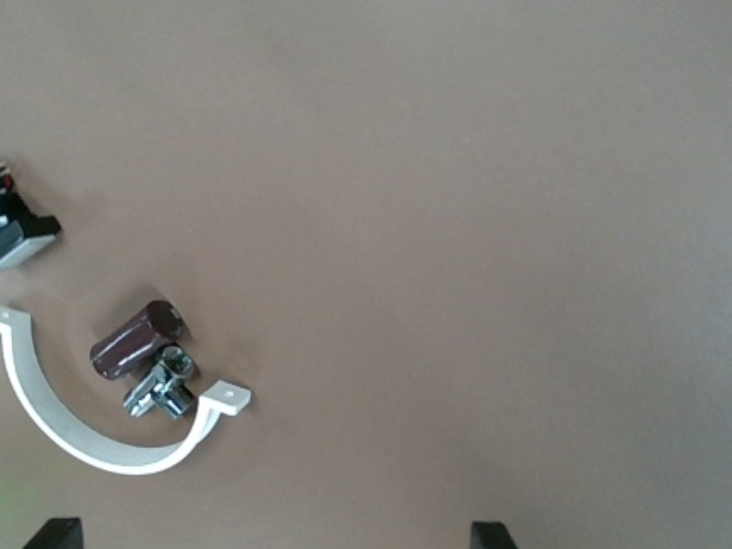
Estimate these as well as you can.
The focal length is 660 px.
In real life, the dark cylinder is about 2.6 in long.
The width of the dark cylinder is 1.1 in.
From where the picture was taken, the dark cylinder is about 16.3 in away.
